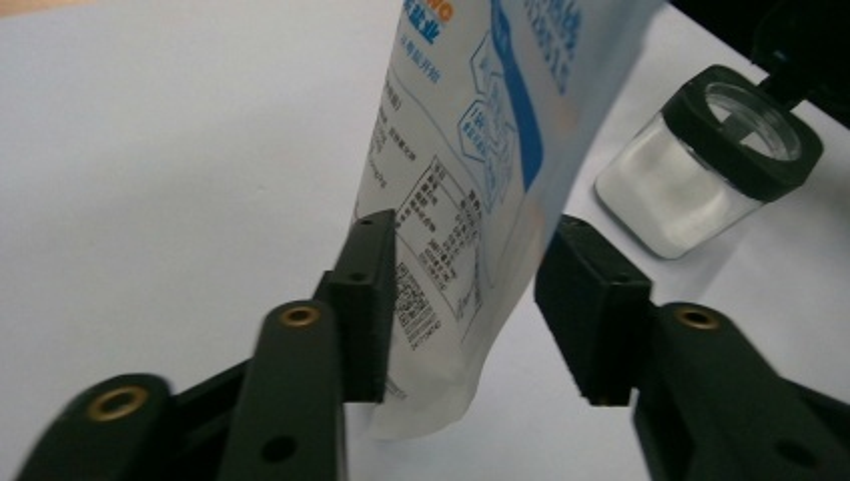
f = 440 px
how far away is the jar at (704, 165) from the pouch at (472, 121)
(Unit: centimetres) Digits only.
19.3
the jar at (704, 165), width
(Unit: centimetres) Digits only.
6.7
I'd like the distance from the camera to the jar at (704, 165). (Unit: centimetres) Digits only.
21.8
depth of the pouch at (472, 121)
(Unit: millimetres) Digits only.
78
